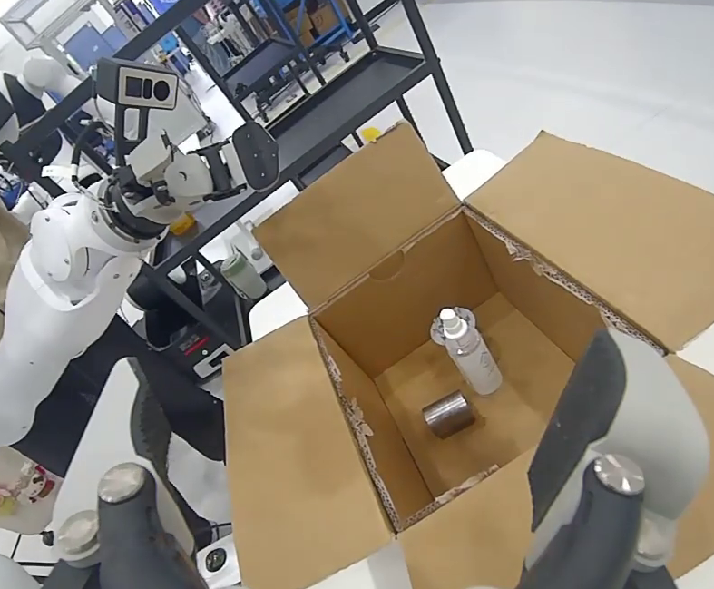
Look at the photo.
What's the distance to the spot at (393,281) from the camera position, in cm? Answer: Its depth is about 55.6 cm.
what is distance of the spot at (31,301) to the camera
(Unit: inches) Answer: It's about 19.2 in away.
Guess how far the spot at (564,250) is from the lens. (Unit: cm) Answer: I'd estimate 38.3 cm.
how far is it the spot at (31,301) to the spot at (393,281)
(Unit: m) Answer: ~0.409 m
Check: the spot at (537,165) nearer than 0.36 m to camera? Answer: No.
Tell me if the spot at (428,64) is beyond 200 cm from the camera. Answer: No.
